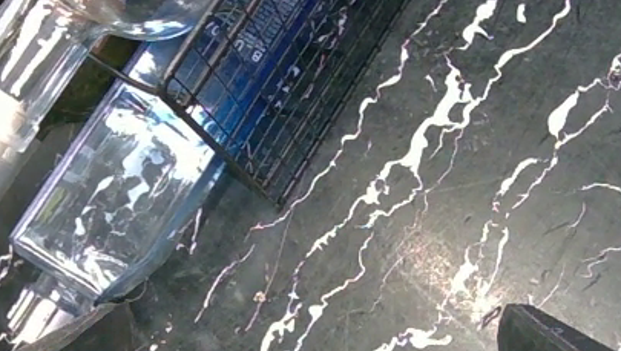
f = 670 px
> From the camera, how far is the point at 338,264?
The point at 338,264 lies at roughly 14.0 in from the camera.
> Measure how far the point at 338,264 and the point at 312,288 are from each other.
The actual distance between the point at 338,264 and the point at 312,288 is close to 0.8 in.
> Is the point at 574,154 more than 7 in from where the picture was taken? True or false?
True
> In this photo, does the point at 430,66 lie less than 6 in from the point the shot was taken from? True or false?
False
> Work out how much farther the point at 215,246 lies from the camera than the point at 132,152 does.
The range offset of the point at 215,246 beyond the point at 132,152 is 2.2 in.
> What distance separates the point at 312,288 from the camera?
From the lens, the point at 312,288 is about 14.0 in away.
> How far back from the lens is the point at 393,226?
The point at 393,226 is at a depth of 14.0 in.
